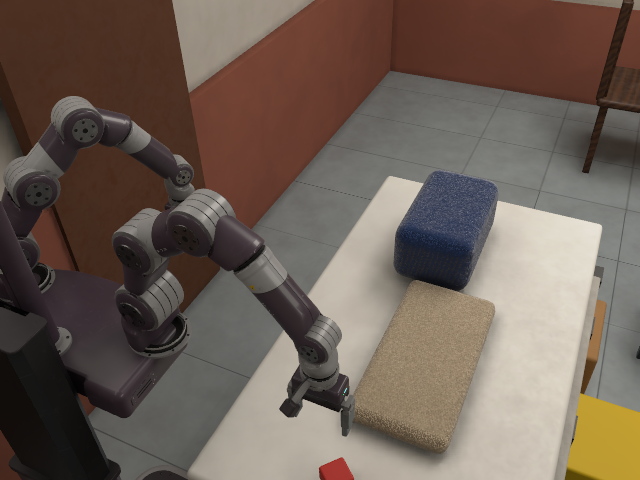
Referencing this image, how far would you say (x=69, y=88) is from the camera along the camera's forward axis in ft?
6.565

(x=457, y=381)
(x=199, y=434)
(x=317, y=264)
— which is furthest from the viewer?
(x=317, y=264)

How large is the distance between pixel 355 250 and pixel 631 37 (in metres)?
3.321

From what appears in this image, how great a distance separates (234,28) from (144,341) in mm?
2091

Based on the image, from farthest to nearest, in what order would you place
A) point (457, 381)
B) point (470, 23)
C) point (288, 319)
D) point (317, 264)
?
point (470, 23) → point (317, 264) → point (457, 381) → point (288, 319)

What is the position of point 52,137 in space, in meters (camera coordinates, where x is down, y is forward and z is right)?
(-0.208, 1.248, -0.543)

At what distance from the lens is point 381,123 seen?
4382mm

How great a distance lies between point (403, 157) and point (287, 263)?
1.245m

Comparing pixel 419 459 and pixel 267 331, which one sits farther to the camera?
pixel 267 331

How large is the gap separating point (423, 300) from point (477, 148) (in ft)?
8.850

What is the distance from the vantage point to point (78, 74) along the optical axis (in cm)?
202.1

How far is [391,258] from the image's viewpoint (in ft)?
5.998

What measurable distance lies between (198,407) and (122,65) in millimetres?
1396

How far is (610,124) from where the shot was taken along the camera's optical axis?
428.0 centimetres

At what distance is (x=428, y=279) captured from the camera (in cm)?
169.9

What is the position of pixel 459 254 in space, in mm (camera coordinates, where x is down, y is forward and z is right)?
(38, 1605, 364)

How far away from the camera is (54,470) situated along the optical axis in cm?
132.3

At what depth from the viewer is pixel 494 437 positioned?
1.361 meters

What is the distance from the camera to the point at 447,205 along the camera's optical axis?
67.82 inches

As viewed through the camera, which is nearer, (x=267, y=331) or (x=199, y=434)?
(x=199, y=434)

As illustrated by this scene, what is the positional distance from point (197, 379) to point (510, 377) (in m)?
1.592

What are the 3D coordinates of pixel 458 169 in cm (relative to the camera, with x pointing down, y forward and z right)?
(-44.8, 390.3, 88.0)

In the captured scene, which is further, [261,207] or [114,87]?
[261,207]
